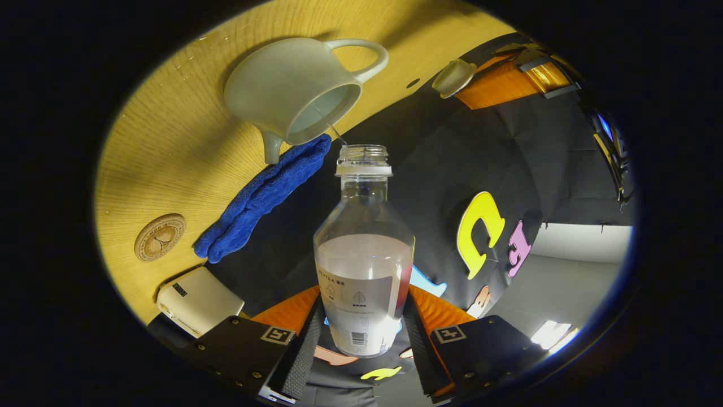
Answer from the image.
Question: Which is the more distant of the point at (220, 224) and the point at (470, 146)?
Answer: point at (470, 146)

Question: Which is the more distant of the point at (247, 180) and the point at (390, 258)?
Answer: point at (247, 180)

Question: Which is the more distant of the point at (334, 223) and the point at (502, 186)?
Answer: point at (502, 186)

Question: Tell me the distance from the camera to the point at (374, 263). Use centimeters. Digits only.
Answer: 7.7

